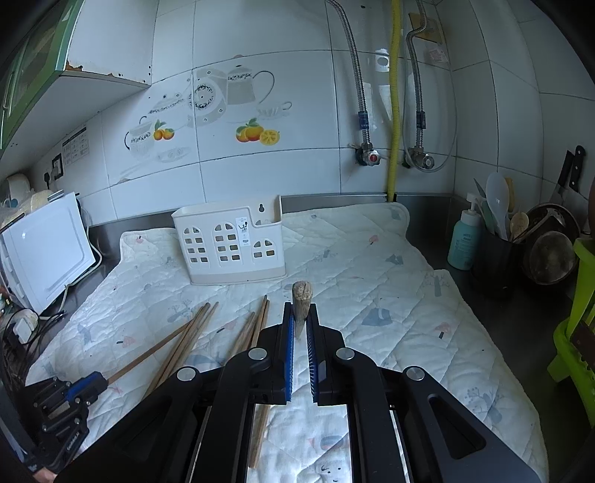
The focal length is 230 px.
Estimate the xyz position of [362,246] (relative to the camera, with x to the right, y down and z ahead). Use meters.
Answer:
(0.149, -0.015, 0.510)

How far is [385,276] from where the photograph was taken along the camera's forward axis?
398 millimetres

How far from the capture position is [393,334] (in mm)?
274

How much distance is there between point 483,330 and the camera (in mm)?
241

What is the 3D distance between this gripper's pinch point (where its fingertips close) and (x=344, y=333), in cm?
18.6

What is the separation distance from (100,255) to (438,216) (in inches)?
41.12

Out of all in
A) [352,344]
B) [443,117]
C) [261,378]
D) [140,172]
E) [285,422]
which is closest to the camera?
[261,378]

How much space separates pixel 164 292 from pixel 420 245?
58.8cm

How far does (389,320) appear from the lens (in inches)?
11.72

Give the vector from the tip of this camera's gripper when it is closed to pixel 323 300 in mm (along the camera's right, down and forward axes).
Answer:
(41, 39, 228)

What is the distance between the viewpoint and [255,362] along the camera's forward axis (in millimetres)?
70

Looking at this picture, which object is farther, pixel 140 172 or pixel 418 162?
pixel 140 172

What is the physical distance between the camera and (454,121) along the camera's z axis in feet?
1.39

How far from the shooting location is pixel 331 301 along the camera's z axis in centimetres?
35.4

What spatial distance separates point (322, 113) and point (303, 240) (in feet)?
0.99

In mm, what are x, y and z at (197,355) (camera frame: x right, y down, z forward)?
(-132, 137, 263)

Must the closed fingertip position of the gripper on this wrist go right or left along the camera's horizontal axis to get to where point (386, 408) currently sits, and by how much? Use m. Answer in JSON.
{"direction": "right", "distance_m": 0.023}

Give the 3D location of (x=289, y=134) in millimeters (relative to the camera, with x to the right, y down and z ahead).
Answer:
(-17, -268, 468)

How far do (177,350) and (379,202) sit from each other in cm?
50.7

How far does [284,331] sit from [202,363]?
22.5cm

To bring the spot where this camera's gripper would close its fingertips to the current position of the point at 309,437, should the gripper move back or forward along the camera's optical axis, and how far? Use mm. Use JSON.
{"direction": "forward", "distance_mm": 35}

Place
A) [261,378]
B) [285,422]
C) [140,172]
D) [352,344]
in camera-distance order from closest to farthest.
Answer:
[261,378], [285,422], [352,344], [140,172]

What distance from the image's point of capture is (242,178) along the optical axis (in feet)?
1.68

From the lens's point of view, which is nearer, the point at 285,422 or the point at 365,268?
the point at 285,422

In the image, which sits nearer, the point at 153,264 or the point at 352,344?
the point at 352,344

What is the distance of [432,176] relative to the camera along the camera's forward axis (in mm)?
495

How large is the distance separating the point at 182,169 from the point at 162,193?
0.09 metres
